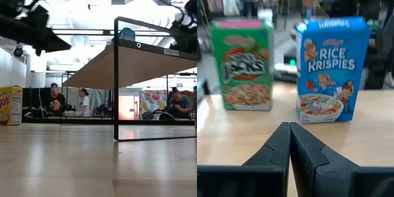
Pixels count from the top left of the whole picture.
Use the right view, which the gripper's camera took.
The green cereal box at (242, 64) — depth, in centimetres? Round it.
24 cm

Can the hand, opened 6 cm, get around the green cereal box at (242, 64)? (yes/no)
no

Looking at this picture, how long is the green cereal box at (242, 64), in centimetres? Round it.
13 cm

